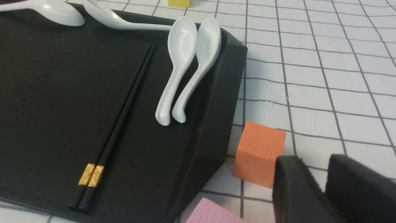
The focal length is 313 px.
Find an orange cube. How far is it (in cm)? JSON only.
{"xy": [259, 153], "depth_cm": 24.6}
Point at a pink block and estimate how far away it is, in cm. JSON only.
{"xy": [212, 212], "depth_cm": 20.9}
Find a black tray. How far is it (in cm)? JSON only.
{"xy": [29, 88], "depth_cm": 34.7}
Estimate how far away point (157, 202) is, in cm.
25.1
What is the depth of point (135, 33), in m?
0.440
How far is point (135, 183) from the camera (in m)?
0.263
